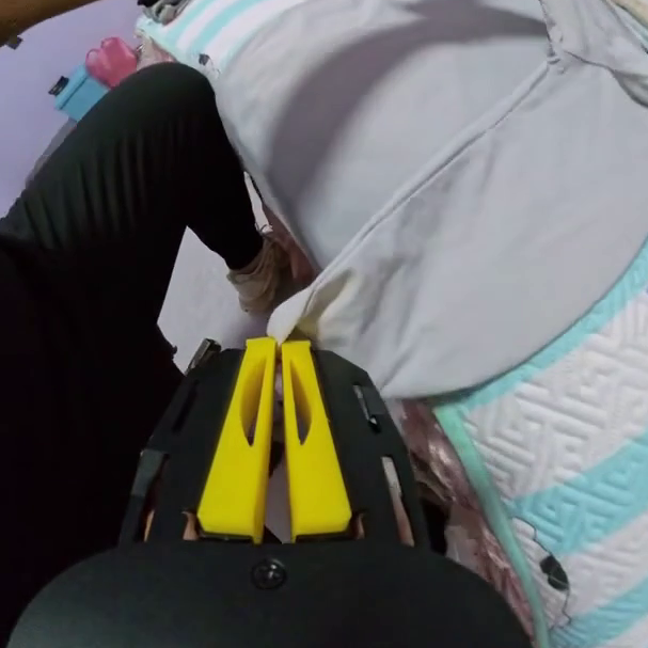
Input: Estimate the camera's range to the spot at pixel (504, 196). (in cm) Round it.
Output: 11 centimetres
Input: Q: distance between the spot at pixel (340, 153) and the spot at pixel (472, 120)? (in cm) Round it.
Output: 7 centimetres
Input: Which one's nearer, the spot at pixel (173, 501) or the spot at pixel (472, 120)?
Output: the spot at pixel (173, 501)
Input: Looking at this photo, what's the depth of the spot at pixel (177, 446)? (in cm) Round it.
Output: 7 centimetres
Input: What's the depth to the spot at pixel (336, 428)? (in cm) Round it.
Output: 8 centimetres
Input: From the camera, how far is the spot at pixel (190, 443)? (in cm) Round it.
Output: 7 centimetres
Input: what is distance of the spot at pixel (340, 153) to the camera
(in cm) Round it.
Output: 14 centimetres
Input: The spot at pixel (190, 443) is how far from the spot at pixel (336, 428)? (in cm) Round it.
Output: 4 centimetres
